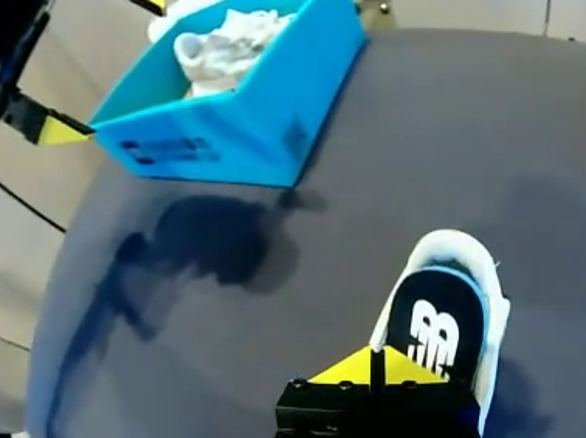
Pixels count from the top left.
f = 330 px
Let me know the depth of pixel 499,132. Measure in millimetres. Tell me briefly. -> The camera is 296 millimetres from pixel 499,132.
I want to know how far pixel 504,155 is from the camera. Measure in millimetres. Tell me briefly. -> I'd say 281 millimetres.
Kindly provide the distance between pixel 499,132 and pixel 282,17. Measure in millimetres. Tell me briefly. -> Around 362 millimetres, point to point.
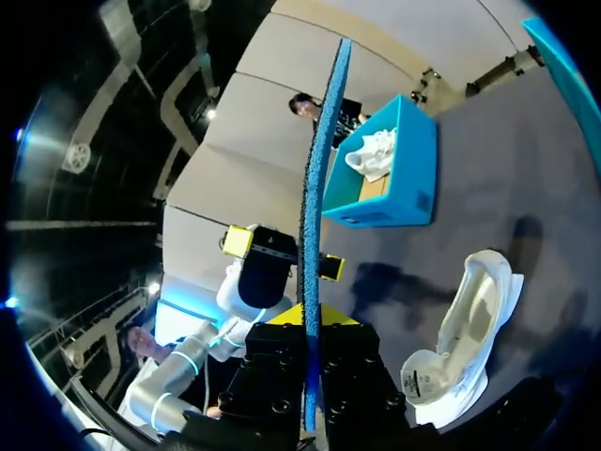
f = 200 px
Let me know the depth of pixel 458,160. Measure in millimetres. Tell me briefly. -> The camera is 336 millimetres from pixel 458,160.
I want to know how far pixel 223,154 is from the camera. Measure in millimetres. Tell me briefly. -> I'd say 1647 millimetres.
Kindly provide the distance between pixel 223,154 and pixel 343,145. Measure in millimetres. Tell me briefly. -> Around 1422 millimetres, point to point.
